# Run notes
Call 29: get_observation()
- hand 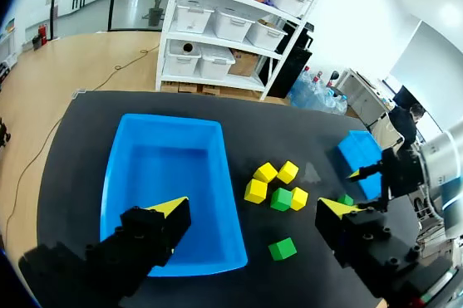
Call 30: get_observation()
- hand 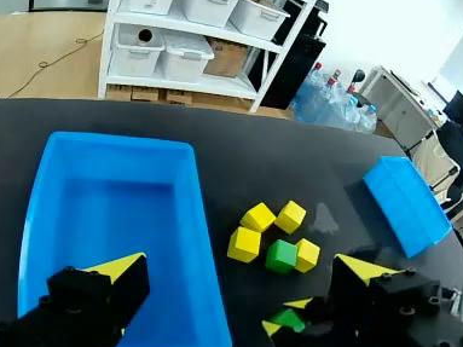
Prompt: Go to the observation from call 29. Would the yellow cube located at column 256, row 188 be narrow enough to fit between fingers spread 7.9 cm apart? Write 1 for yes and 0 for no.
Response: 1

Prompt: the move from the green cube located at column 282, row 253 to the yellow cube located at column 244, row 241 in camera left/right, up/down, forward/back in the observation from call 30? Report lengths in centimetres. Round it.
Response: 5 cm left, 2 cm up, 1 cm back

